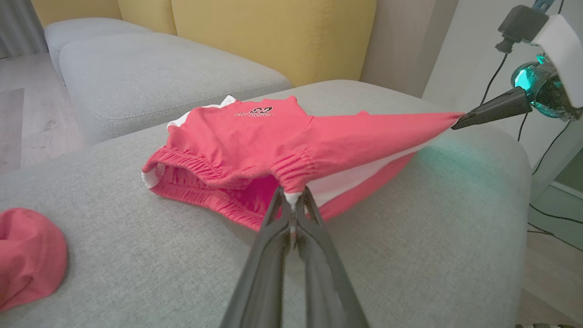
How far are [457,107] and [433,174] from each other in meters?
0.91

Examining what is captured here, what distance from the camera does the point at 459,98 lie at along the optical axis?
37.10 inches

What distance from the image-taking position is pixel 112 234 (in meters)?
0.18

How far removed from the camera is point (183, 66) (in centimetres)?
63.7

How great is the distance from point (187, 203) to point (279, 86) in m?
0.58

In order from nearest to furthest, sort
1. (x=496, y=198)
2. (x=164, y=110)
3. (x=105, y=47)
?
1. (x=496, y=198)
2. (x=164, y=110)
3. (x=105, y=47)

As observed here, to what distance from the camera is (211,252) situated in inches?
6.91

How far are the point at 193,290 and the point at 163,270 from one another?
0.03 m

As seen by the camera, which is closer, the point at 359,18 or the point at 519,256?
the point at 519,256

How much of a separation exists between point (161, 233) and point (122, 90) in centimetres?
49.7

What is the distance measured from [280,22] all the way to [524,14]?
2.246 ft

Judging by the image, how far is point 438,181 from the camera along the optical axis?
283 mm

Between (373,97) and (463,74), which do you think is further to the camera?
(463,74)

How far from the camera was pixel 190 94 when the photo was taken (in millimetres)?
540

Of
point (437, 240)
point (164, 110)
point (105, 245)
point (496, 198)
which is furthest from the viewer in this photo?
point (164, 110)

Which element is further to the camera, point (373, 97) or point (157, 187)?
point (373, 97)

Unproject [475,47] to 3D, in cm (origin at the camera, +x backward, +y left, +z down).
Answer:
(-83.7, -72.0, -49.9)

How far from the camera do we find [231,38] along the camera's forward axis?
95.5cm

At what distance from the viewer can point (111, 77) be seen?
56.7cm

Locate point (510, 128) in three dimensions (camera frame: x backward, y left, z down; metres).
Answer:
(-0.780, -0.799, -0.169)

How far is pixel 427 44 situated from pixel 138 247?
1.02m

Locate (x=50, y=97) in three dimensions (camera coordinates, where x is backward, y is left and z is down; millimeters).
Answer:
(-1295, 1486, -474)

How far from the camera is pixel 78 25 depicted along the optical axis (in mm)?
1375
